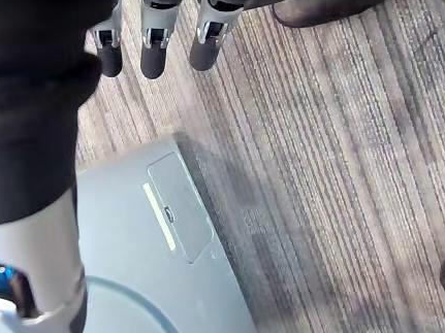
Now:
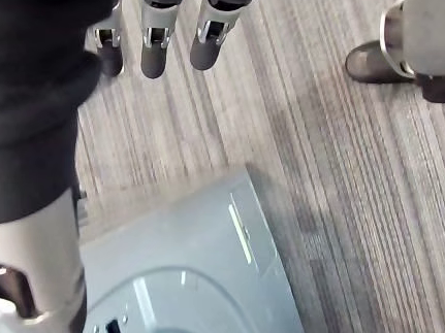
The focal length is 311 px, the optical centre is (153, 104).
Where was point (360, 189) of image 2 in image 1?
[298, 147]
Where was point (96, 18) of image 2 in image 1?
on the gripper
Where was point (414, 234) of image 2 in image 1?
[362, 194]
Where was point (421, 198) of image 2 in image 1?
[367, 151]
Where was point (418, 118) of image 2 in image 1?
[357, 53]
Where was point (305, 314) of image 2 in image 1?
[252, 297]
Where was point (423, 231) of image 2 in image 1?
[372, 189]
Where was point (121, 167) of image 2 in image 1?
hidden
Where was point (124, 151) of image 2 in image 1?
hidden
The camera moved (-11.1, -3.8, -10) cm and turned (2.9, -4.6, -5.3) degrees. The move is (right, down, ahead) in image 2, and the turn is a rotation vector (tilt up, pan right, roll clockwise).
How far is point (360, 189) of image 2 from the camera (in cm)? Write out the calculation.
In image 1: (298, 147)
Lens distortion: small
Corrected for the turn = (298, 147) rotated by (-2.9, 4.6, 5.3) degrees = (326, 180)
Disparity in x = 326 - 360 = -34 px
Pixels from centre = 326 - 153 = 173 px
Depth = (focal length * move right - pixels from centre * move ahead) / disparity = (311 * (-11.1) - 173 * (-10)) / (-34) = (-3452.1 - (-1730)) / (-34) = -1722.1 / (-34) = 50.6 cm
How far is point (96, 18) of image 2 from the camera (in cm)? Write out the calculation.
In image 1: it moves with the camera, so can't triangulate
Depth ~ 5.5 cm
